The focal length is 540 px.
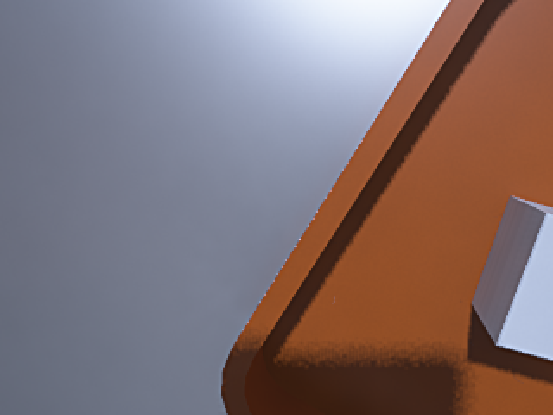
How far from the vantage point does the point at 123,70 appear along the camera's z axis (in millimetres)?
164

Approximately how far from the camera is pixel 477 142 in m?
0.15

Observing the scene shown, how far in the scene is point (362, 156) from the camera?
0.13 metres

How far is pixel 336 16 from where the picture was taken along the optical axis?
0.15 meters

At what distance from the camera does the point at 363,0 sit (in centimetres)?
15.0

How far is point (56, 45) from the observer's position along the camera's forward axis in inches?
6.55
